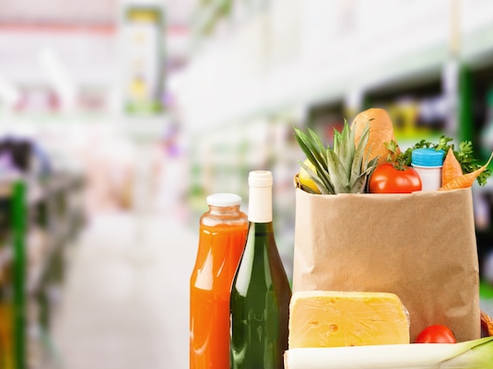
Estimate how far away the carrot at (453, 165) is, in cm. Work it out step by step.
Endpoints: (449, 147), (449, 182)
True span ≈ 5.1 cm
Span in the image = 182 - 147 = 35 px
Focal length ≈ 600 px
Distance = focal length * true span / span in the image = 600 * 5.1 / 35 = 87.4 cm
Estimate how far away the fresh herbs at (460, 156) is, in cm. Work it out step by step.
Endpoints: (386, 144), (488, 165)
True span ≈ 16.5 cm
Span in the image = sqrt((488 - 386)^2 + (165 - 144)^2) = 104 px
Distance = focal length * true span / span in the image = 600 * 16.5 / 104 = 95.2 cm
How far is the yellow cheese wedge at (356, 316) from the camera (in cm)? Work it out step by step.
Endpoints: (289, 319), (409, 319)
True span ≈ 16.9 cm
Span in the image = 409 - 289 = 120 px
Distance = focal length * true span / span in the image = 600 * 16.9 / 120 = 84.5 cm
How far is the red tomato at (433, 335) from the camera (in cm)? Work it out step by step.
Endpoints: (415, 340), (456, 340)
True span ≈ 5.8 cm
Span in the image = 456 - 415 = 41 px
Distance = focal length * true span / span in the image = 600 * 5.8 / 41 = 84.9 cm
